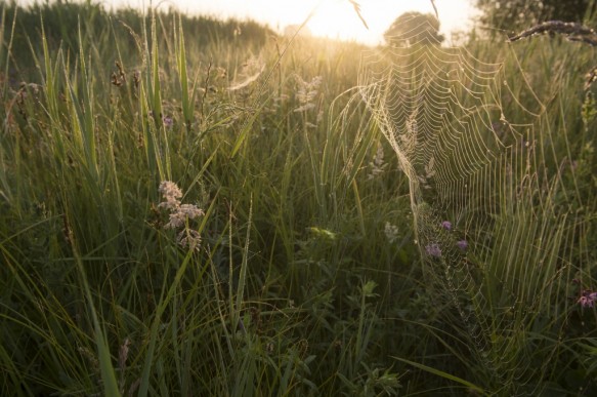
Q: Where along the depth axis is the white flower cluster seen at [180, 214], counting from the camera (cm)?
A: ~101.7 centimeters
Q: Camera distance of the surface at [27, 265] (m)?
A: ~1.249 meters
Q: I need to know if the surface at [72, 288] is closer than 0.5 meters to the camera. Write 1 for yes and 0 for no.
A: 0
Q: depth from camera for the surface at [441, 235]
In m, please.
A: ~1.489 meters
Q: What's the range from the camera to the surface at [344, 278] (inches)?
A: ~53.5 inches
